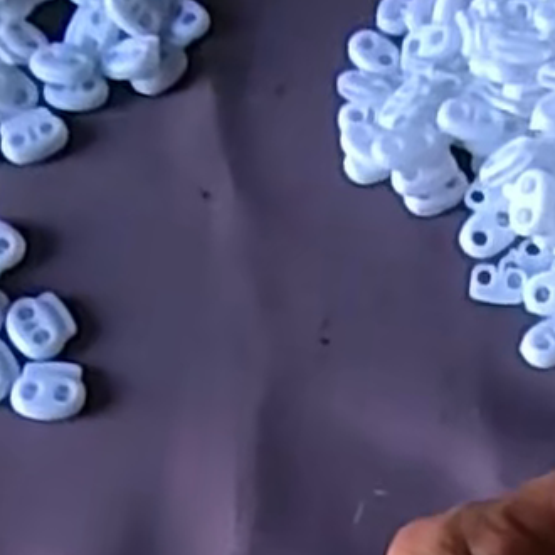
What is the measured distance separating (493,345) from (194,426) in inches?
3.84

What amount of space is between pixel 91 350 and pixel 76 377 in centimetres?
1.1

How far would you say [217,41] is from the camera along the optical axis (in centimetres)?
46.0

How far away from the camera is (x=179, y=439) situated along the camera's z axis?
1.283 ft

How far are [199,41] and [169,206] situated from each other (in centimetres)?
6.8

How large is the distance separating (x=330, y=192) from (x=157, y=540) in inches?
5.15

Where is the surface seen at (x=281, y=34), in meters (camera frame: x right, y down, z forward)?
(0.002, -0.087, 0.460)

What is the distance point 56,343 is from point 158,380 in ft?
0.114

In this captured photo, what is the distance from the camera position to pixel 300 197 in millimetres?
430

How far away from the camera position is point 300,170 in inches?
17.12

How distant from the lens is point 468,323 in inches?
15.78

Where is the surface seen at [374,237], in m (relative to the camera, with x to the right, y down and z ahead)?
(0.032, -0.013, 0.420)

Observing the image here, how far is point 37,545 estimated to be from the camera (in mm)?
380

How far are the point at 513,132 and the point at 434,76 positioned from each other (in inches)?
1.39

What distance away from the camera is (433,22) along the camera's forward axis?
1.457 feet

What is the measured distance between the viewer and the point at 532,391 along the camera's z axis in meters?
0.386

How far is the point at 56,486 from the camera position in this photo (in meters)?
0.388

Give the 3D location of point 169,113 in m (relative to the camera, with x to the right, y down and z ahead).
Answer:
(-0.037, -0.057, 0.450)
